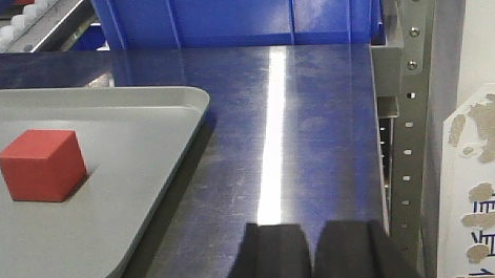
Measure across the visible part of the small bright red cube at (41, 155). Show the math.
Actual size ≈ 4.9 cm
Endpoints: (41, 129), (41, 201)
Size in the image = 201 - 129 = 72 px
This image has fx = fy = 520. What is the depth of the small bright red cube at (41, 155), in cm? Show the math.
Depth = focal length * actual size / size in the image = 520 * 4.9 / 72 = 35.4 cm
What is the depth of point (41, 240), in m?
0.322
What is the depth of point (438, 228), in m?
0.945
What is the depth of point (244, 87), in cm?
49.7
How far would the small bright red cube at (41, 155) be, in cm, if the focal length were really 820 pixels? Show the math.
Depth = focal length * actual size / size in the image = 820 * 4.9 / 72 = 55.8 cm
